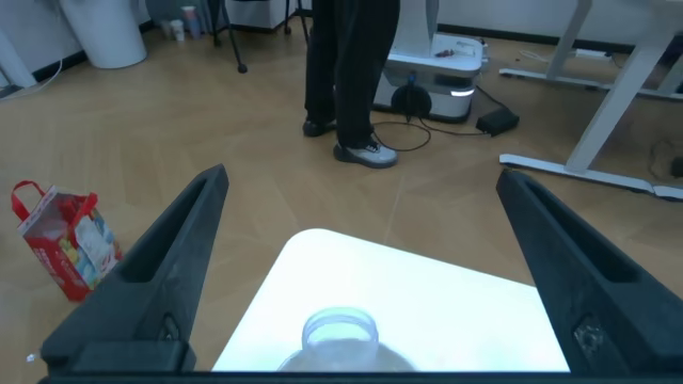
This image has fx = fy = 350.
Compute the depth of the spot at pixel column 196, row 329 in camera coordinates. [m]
0.965 m.
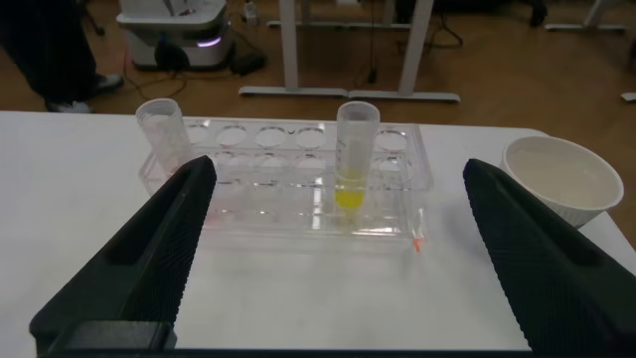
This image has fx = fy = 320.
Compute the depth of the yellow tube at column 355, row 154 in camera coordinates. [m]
0.238 m.
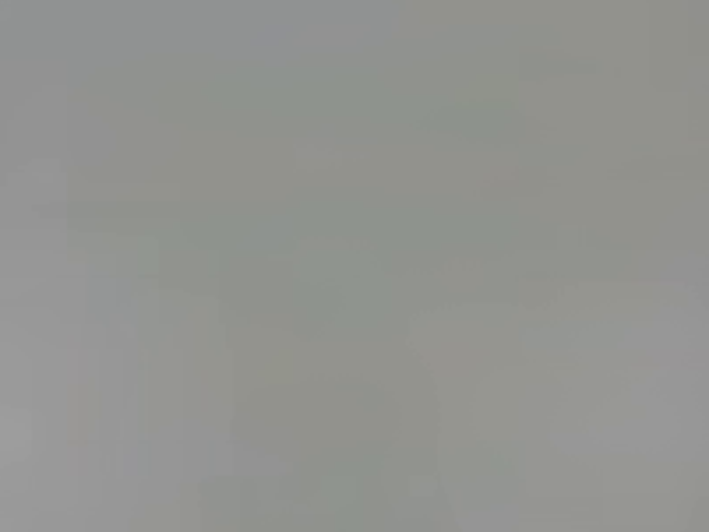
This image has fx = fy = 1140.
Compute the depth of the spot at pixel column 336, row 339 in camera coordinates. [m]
0.290 m.
